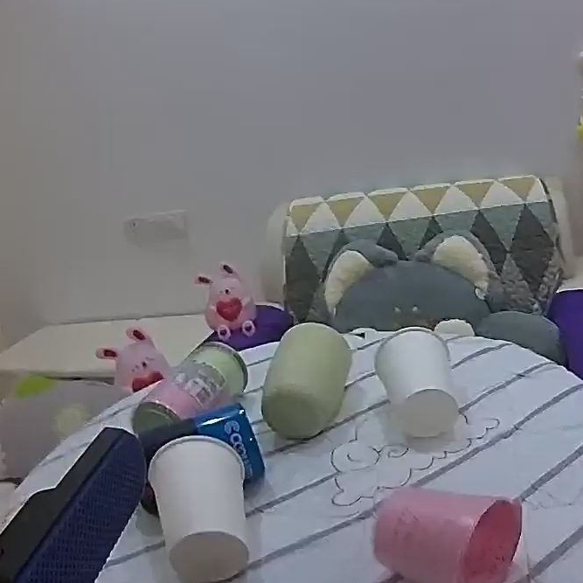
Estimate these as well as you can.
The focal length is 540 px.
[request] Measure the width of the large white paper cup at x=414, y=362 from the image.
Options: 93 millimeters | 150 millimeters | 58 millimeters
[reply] 58 millimeters
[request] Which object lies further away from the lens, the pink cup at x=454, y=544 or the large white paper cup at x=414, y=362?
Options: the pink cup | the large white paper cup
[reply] the large white paper cup
